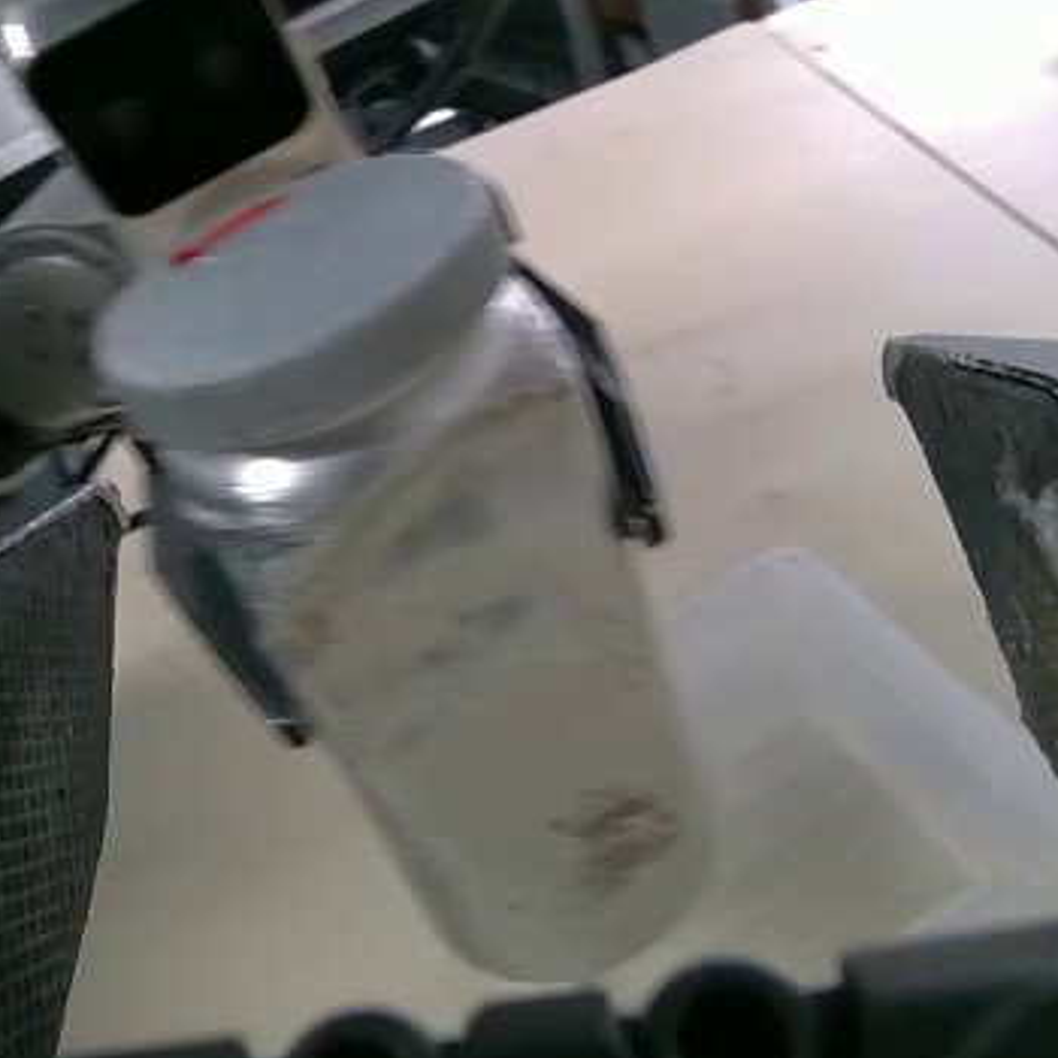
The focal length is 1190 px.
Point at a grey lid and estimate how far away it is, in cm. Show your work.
Pixel: (340, 282)
Edges: (131, 414), (491, 192)
Apparent size = √((491 - 131)² + (414 - 192)²) = 423 px
Real size ≈ 4.6 cm
Depth = focal length · real size / apparent size = 1190 · 4.6 / 423 = 12.9 cm
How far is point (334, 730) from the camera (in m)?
0.15
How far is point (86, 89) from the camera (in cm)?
18.8
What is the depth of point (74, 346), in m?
0.31
